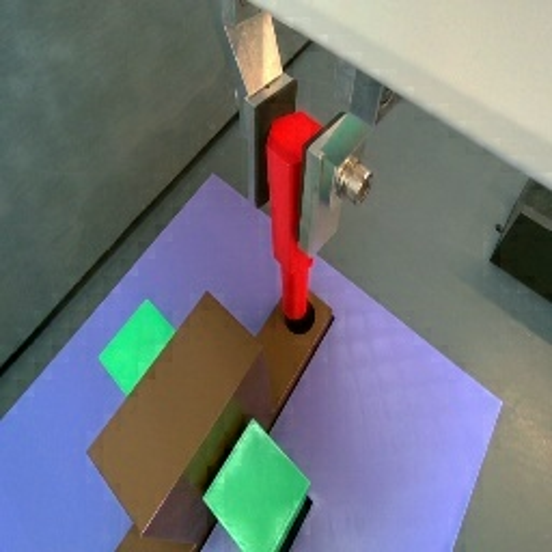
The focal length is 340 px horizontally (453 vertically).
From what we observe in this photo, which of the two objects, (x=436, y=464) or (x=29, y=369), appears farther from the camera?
(x=29, y=369)

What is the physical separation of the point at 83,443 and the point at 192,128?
0.795ft

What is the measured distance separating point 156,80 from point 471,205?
313 mm

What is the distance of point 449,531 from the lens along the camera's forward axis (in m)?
0.167

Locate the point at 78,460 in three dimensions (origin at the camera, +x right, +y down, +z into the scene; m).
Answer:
(-0.109, 0.078, 0.191)

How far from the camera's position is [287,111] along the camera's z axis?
139 millimetres

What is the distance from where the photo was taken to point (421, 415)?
0.623ft

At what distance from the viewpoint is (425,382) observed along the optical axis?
19.7 centimetres

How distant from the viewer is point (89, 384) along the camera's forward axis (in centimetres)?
20.8

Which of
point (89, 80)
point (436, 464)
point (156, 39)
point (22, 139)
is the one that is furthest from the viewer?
point (156, 39)

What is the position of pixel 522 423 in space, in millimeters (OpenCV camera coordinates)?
(179, 77, 236)

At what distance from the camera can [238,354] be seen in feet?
0.412

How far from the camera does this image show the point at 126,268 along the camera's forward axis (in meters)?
0.308

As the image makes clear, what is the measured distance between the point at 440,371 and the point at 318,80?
0.298 metres

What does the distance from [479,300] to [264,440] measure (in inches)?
8.89

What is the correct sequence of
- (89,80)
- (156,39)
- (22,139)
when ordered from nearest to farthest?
(22,139) → (89,80) → (156,39)

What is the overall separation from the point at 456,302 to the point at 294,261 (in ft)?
0.601

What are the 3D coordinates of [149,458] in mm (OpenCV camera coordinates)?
(-40, 45, 113)

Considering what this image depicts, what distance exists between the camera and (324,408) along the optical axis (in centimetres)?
19.5

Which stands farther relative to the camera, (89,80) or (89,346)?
(89,80)

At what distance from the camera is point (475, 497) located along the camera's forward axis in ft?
0.719
